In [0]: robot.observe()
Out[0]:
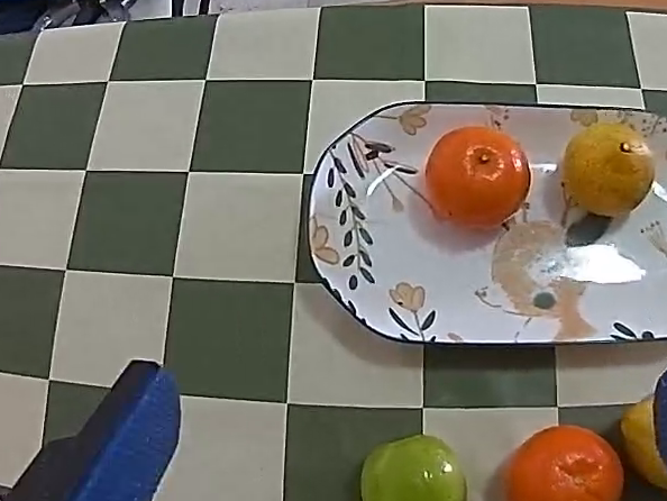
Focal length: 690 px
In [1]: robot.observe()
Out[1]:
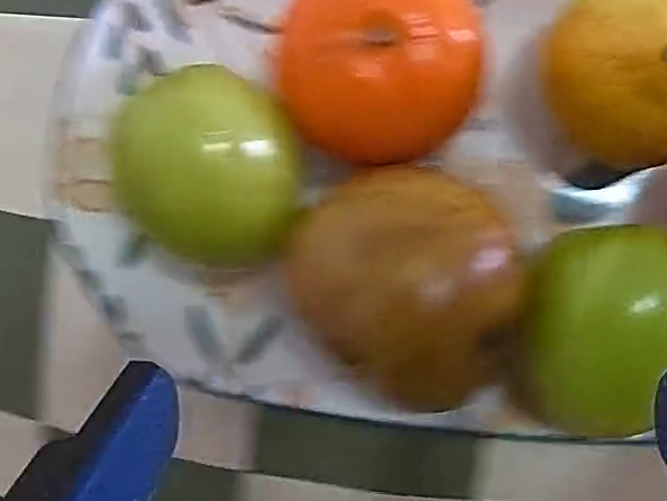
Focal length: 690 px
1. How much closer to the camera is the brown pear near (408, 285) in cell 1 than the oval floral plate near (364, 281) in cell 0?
9.8 in
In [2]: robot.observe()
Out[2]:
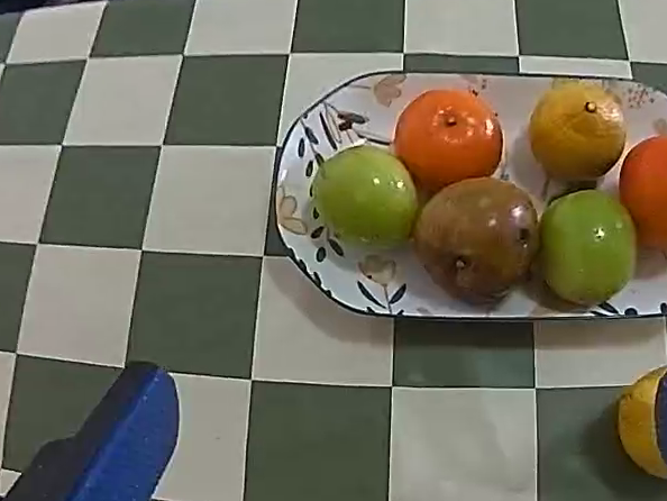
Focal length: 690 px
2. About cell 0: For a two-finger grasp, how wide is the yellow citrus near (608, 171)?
Roughly 2.2 in
